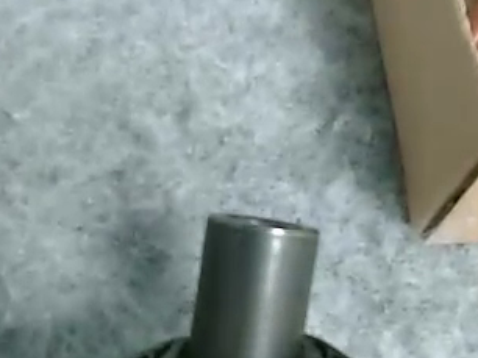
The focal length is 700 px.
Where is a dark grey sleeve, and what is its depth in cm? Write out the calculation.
Position in the image: (253, 308)
Edge pixels: (191, 326), (301, 339)
Span in the image = √((301 − 191)² + (339 − 326)²) = 111 px
True span ≈ 1.9 cm
Depth = focal length × true span ÷ span in the image = 700 × 1.9 ÷ 111 = 12.0 cm
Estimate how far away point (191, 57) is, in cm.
18.4
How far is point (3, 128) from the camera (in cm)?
16.8
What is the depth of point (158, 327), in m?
0.15
